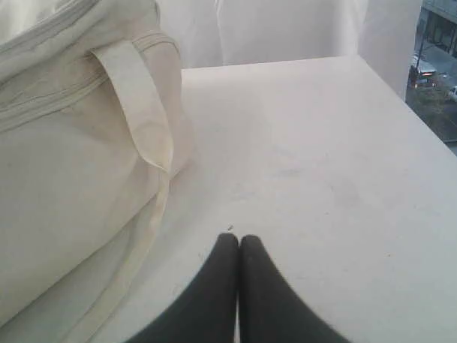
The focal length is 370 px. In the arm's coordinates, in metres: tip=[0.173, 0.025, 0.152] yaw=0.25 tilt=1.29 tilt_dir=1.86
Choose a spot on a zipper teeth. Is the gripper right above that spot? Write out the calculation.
Zipper teeth: pixel (16, 116)
Going straight down, the gripper lands: below the picture
Offset right in the picture ≈ -0.155 m
Offset up in the picture ≈ 0.151 m
Picture right, in the arm's axes = (cos(yaw), sin(yaw)) = (cos(0.25), sin(0.25)) = (0.969, 0.247)
Picture up, in the arm's axes = (-sin(yaw), cos(yaw)) = (-0.247, 0.969)
Move = offset right × picture right + offset up × picture up = -0.155 × (0.969, 0.247) + 0.151 × (-0.247, 0.969) = (-0.187, 0.108) m
Target = tip + move = (0.173, 0.025) + (-0.187, 0.108) = (-0.014, 0.133) m
Length of the move = √((-0.187)² + 0.108²) = 0.216 m
Lined up (within 0.02 m)? 0.216 ≥ 0.02, so no
